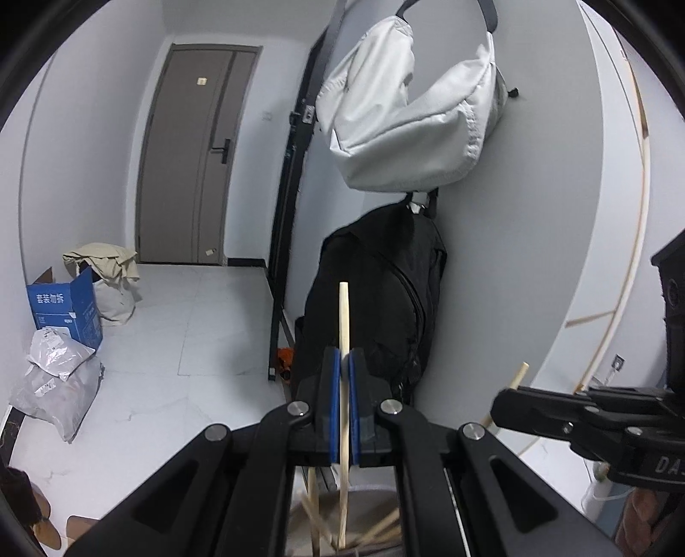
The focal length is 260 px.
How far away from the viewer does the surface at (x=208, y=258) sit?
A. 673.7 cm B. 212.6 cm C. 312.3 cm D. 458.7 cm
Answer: B. 212.6 cm
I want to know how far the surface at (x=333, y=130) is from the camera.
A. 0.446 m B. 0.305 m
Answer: B. 0.305 m
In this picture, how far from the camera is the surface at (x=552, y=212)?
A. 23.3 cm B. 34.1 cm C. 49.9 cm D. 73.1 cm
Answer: A. 23.3 cm
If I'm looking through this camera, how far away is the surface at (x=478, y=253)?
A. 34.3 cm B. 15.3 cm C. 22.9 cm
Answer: A. 34.3 cm
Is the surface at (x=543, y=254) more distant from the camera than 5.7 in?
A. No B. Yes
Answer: B. Yes
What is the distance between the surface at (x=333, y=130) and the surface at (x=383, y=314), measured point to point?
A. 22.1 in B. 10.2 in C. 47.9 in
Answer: B. 10.2 in
